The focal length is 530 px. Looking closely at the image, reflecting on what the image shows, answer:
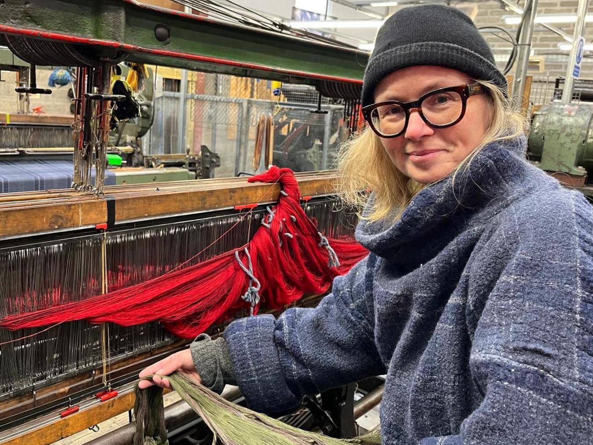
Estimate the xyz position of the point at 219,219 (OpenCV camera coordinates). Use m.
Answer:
(-0.29, -0.01, 1.99)

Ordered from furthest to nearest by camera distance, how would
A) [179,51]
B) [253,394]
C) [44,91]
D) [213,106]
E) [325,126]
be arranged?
[213,106], [325,126], [44,91], [179,51], [253,394]

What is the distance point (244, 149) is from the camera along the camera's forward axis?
7532mm

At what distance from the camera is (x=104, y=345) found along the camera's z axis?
171cm

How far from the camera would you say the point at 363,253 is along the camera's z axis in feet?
8.95

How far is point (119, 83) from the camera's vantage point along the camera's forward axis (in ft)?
9.64

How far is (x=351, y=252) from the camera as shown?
8.61 ft

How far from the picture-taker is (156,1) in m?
7.67

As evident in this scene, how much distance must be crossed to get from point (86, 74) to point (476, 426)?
1480 mm

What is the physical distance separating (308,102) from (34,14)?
695 centimetres

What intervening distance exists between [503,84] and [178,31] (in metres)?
1.05

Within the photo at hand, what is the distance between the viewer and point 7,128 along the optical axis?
3869mm

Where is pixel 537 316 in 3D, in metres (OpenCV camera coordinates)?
(0.33, 0.13, 0.73)

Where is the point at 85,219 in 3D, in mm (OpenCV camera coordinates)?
(-621, -8, 1550)

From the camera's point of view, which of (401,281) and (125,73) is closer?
(401,281)

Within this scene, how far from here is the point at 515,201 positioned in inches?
34.2

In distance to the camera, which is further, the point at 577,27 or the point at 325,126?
the point at 325,126

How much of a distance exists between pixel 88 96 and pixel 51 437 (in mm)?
1024

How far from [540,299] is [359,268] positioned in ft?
2.31

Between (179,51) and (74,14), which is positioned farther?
(179,51)

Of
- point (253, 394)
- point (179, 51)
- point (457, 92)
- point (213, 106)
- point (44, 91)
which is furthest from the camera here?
point (213, 106)

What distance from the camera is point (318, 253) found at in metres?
2.34

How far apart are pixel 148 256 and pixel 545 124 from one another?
13.3ft
